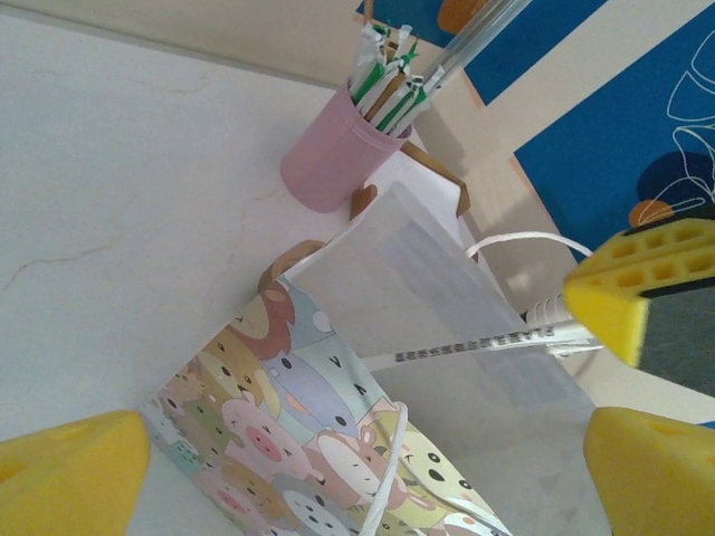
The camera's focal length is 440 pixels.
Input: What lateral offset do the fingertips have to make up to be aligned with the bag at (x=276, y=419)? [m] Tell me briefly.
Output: About 0.045 metres to the left.
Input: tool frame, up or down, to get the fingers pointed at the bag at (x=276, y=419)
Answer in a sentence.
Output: You'd move down.
